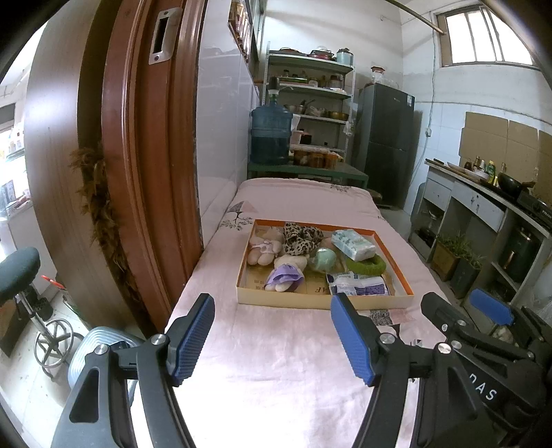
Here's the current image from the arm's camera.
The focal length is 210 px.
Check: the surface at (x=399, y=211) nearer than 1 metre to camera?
no
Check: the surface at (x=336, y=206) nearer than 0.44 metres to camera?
no
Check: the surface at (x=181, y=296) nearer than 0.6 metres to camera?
yes
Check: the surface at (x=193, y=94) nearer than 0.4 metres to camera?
yes
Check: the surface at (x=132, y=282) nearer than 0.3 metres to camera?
no
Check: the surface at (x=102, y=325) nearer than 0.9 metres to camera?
yes
